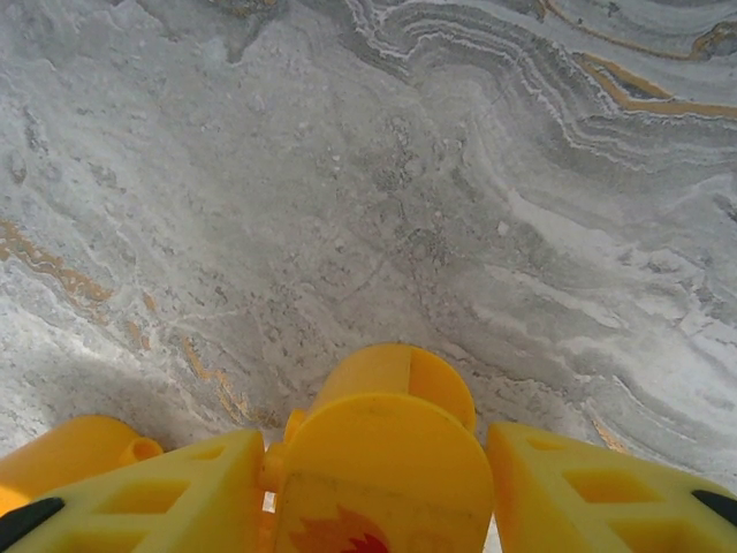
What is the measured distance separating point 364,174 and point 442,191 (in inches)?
0.72

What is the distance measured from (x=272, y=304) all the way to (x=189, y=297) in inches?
0.84

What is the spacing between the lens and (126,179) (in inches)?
4.31

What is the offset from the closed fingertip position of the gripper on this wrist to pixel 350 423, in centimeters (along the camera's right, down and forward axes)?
(-0.4, -1.1, -1.8)

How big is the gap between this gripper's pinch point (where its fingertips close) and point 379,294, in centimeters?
3.4

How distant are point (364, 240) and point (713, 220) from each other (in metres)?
0.08

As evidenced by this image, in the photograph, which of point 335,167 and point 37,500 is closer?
point 37,500

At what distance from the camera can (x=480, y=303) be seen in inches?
4.08

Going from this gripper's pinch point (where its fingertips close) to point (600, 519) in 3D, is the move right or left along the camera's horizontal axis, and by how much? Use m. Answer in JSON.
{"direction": "right", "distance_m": 0.028}

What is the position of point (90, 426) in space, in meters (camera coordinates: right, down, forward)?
(-0.071, 0.038, 0.113)

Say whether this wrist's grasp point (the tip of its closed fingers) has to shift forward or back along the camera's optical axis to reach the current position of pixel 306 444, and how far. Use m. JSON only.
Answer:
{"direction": "back", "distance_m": 0.017}

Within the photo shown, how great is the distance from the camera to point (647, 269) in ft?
0.32

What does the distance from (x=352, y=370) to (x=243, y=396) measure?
0.04 m

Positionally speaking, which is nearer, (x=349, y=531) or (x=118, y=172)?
(x=349, y=531)

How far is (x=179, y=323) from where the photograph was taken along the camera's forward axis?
113 millimetres

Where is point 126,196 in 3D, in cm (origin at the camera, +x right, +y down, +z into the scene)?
(-6.0, -2.0, 11.0)

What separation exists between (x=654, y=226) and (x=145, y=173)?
0.12 m

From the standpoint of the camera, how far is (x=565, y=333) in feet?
0.34

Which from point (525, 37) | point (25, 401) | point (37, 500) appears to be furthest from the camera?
point (25, 401)

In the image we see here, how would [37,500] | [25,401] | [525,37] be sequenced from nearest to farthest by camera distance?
[37,500] < [525,37] < [25,401]

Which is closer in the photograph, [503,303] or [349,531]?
[349,531]

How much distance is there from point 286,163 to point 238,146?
0.01 m

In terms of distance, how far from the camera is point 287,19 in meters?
0.10

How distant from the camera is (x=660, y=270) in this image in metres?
0.10

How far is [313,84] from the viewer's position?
10.1 cm

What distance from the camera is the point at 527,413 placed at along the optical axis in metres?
0.11

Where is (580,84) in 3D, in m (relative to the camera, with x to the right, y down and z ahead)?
(0.045, -0.041, 0.095)
